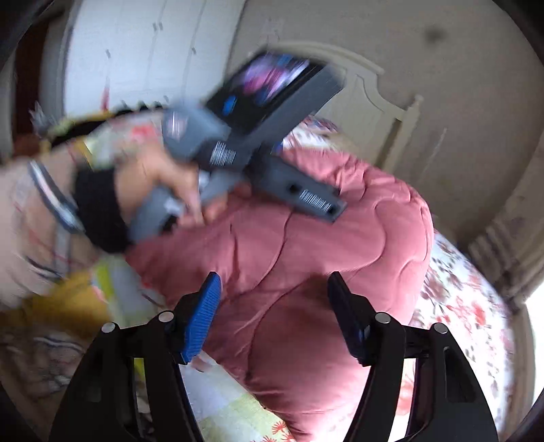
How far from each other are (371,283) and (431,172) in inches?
45.26

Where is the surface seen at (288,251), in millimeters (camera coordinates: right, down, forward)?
(10, 17, 136)

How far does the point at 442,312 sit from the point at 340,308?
0.28m

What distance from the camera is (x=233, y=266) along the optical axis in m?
0.13

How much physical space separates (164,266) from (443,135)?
49.08 inches

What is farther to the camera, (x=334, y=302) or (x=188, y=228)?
(x=188, y=228)

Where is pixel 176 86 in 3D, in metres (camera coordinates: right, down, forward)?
(-0.954, -1.369, 1.575)

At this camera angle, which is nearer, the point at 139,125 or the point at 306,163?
the point at 306,163

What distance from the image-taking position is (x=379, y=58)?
0.83 m

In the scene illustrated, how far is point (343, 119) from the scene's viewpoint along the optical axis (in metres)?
1.14

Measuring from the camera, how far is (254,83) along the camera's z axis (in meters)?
0.12

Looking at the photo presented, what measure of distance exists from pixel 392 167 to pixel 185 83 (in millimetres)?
1985

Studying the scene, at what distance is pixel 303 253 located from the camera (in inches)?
5.32

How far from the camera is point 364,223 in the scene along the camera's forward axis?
15.8 cm

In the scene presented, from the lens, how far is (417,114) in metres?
0.80

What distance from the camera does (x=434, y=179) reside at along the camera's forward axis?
881 millimetres

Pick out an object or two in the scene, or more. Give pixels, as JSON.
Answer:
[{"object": "white wardrobe", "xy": [136, 51]}]

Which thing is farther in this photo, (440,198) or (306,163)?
(440,198)
